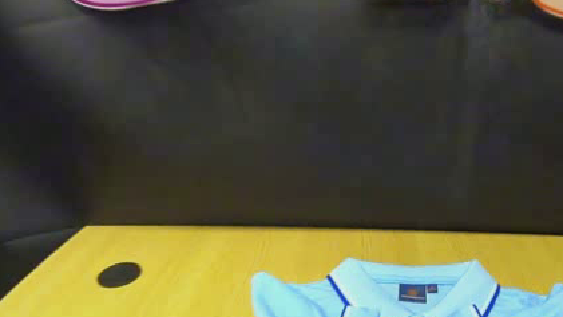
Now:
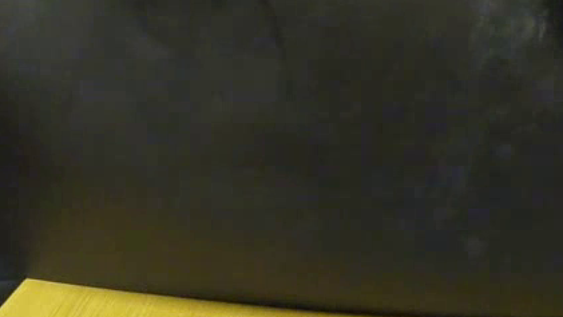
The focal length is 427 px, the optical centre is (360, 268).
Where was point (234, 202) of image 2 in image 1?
[212, 153]
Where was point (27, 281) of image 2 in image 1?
[85, 227]
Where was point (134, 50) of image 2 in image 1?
[150, 74]
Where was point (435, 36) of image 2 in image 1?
[301, 46]
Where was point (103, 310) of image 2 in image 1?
[138, 232]
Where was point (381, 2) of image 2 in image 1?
[269, 33]
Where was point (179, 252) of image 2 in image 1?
[184, 188]
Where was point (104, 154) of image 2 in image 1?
[139, 132]
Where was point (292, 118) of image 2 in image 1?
[235, 102]
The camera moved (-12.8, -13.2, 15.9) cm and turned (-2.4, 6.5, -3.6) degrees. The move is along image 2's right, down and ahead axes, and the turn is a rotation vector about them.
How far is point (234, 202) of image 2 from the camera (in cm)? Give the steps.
Match in image 1: (212, 153)
Lens distortion: too large to triangulate
Estimated depth ~ 27.0 cm
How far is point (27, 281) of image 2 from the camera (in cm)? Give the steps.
Match in image 1: (85, 227)
Lens distortion: too large to triangulate
Estimated depth ~ 30.6 cm
